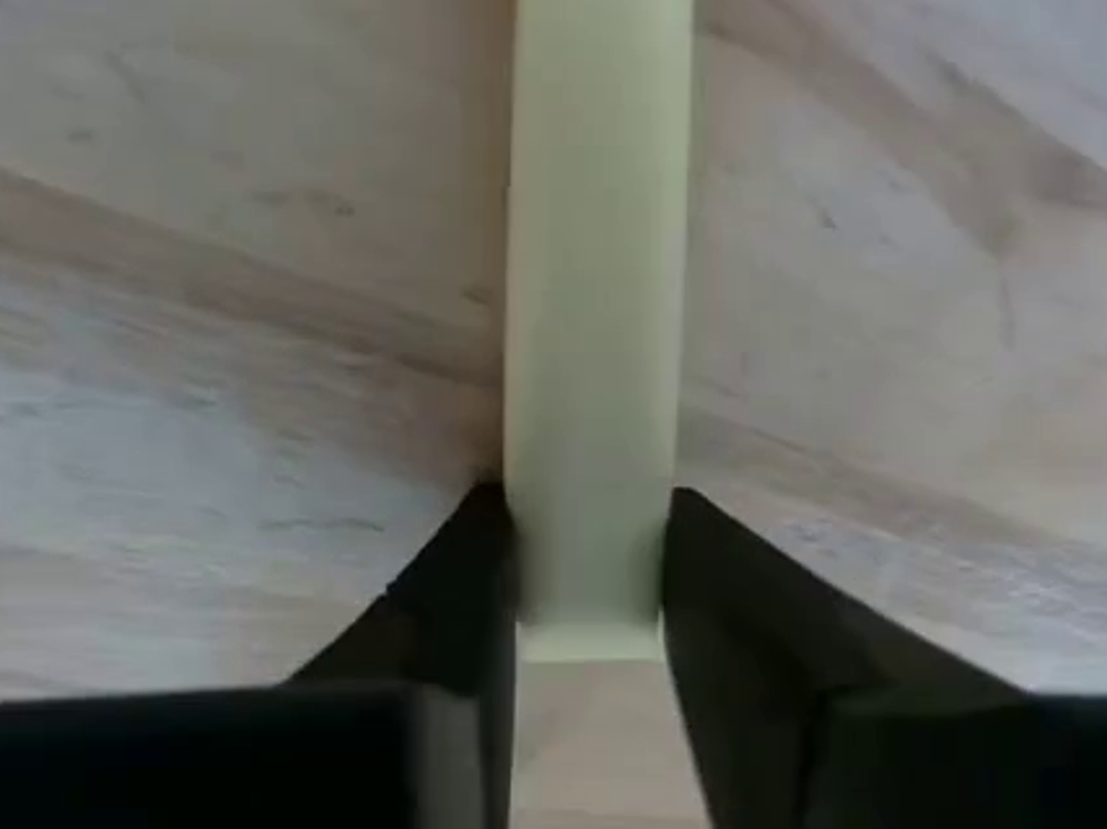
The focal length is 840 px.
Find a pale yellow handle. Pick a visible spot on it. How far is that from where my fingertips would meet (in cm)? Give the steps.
Where the fingertips would meet: at (584, 518), depth: about 11.0 cm
Pale yellow handle: at (600, 208), depth: about 8.6 cm
Ahead = object depth - fingertip depth = 8.6 - 11.0 = -2.4 cm
Right of the fingertips: about -0.1 cm
Down from the fingertips: about -3.6 cm
Straight-line distance = sqrt(ahead^2 + right^2 + down^2) = sqrt((-2.4)^2 + (-0.1)^2 + (-3.6)^2) = 4.3 cm
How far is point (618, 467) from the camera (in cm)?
9.2
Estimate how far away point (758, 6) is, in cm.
8.5
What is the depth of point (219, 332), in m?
0.091
